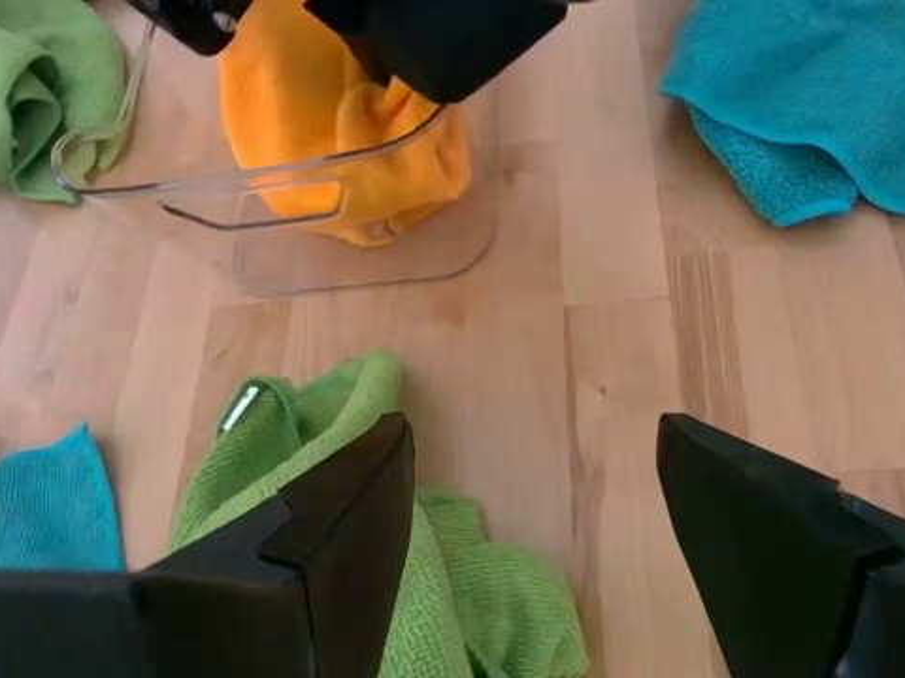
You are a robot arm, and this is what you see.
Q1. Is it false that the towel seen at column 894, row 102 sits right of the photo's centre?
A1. no

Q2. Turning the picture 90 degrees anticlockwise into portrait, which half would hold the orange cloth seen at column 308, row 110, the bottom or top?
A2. bottom

